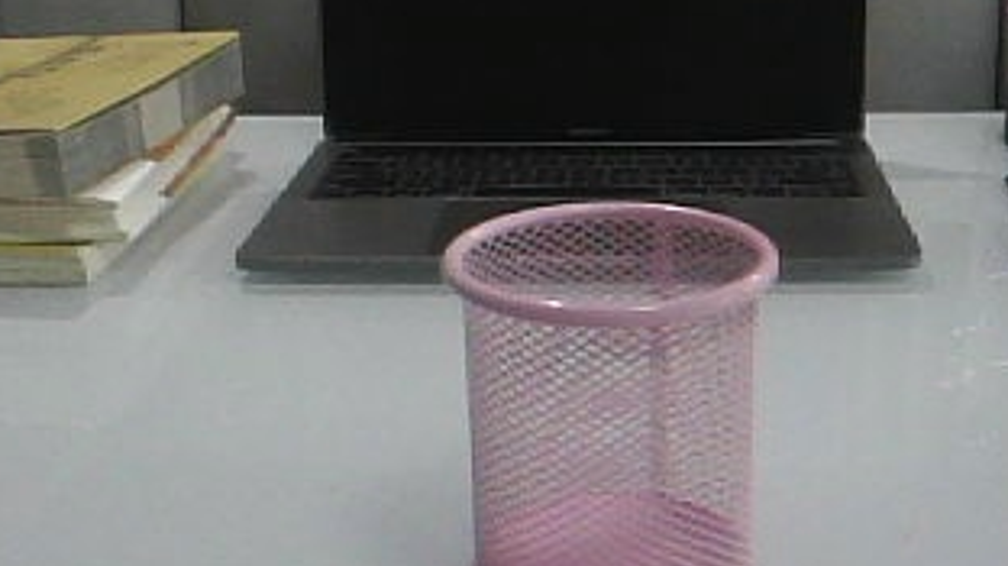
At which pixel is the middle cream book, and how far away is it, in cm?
(108, 211), 69.7 cm
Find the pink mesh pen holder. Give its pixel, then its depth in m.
(615, 344), 0.394 m
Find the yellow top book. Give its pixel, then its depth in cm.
(24, 127), 68.8 cm
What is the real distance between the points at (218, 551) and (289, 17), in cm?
83.0
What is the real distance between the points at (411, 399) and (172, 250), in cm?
22.9
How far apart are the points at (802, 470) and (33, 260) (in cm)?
36.8
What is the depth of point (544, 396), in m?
0.404
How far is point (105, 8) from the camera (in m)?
1.223
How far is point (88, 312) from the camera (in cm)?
69.0
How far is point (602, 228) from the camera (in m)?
0.465
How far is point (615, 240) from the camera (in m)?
0.467
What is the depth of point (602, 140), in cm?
88.3
